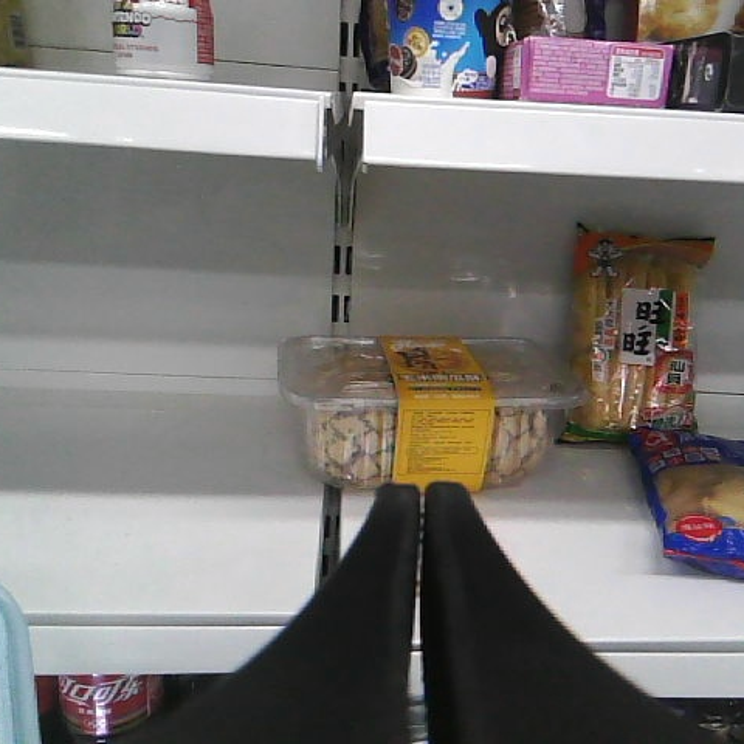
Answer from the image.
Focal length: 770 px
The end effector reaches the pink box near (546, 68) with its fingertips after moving 0.074 m right, 0.063 m up and 0.357 m forward.
